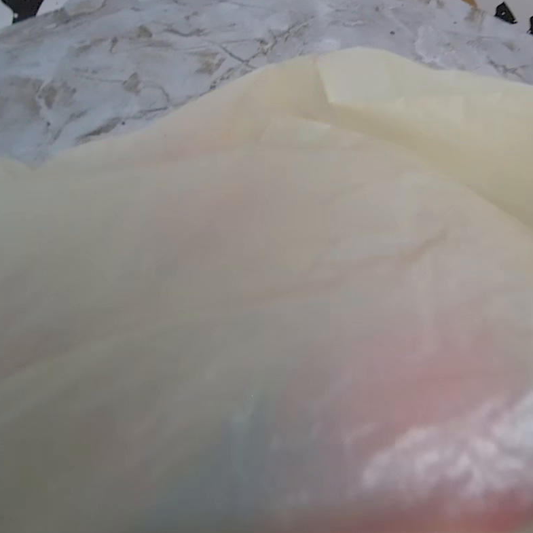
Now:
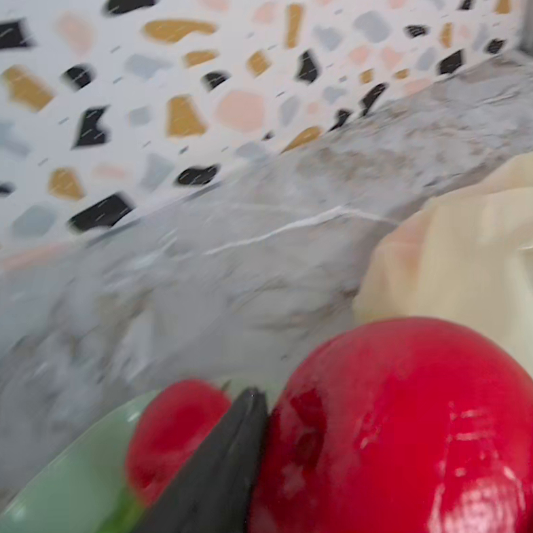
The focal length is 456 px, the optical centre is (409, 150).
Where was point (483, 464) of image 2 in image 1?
moved
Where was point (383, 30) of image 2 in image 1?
out of view
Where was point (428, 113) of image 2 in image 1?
[133, 13]
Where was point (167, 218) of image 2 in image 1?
out of view
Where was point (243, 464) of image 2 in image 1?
out of view
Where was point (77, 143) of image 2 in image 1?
out of view
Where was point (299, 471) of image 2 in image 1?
moved
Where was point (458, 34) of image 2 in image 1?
out of view
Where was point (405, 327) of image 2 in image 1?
moved
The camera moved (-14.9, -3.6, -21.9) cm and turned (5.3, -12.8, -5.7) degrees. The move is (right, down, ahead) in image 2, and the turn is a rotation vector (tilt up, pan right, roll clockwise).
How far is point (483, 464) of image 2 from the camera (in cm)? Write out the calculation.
In image 1: it moved, so can't triangulate
Depth ~ 6.8 cm
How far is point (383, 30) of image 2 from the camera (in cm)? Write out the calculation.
In image 1: out of view, so can't triangulate
Depth ~ 60.1 cm
